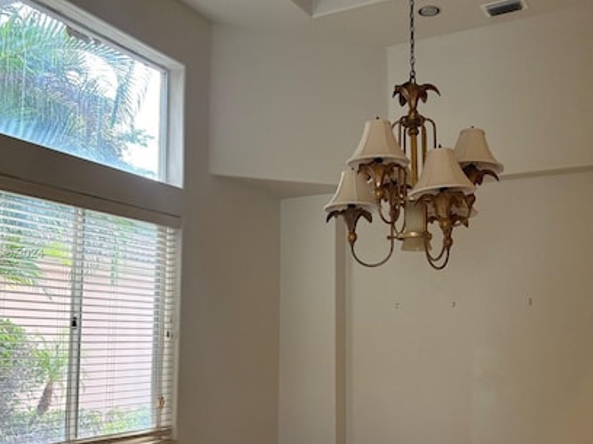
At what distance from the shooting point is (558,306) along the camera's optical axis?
14.5 ft

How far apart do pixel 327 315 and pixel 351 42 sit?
2.08 metres

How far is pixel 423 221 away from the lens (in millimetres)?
2993

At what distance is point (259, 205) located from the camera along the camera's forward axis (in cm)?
524

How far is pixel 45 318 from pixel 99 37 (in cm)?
171

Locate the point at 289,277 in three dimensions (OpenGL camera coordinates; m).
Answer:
(-0.05, -0.46, -5.37)

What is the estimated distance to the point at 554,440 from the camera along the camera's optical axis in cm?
432

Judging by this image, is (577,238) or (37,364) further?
(577,238)

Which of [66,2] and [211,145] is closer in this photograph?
[66,2]

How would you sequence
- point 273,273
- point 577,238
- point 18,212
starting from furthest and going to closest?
point 273,273, point 577,238, point 18,212

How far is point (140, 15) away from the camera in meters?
4.24

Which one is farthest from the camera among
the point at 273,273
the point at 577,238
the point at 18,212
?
the point at 273,273

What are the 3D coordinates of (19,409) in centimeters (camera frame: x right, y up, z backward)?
(-136, -93, -327)

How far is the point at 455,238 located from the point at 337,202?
2.14 m

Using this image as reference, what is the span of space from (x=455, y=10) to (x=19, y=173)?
115 inches

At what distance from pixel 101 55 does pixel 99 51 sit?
0.03m

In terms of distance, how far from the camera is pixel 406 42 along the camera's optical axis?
4.96m

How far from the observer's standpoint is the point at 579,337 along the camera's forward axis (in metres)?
4.34

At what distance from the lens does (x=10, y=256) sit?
329 centimetres

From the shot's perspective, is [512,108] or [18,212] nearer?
[18,212]

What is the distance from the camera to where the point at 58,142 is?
3674mm

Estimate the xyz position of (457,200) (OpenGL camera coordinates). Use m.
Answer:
(0.68, 0.09, -2.76)

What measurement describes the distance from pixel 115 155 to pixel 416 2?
2162mm
